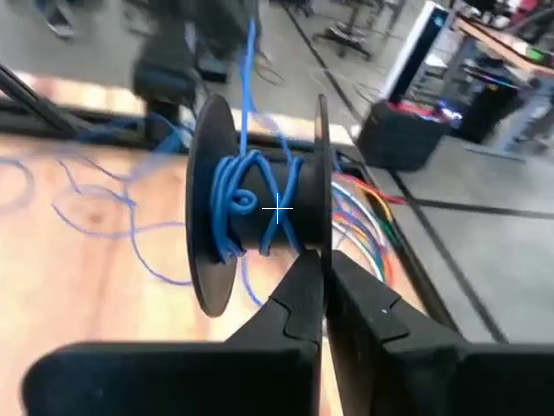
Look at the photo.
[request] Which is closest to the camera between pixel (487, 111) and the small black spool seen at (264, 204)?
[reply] small black spool seen at (264, 204)
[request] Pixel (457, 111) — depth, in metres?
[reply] 3.08
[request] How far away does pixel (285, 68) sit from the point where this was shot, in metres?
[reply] 3.10
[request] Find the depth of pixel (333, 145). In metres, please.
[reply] 0.73
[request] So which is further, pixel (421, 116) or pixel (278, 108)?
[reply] pixel (278, 108)
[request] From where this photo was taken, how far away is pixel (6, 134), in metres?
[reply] 0.54
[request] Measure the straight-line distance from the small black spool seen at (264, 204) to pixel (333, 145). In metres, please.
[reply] 0.64
